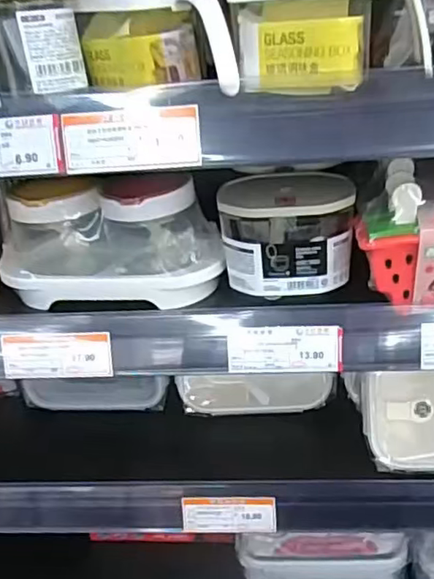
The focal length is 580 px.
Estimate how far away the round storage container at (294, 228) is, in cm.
51.4
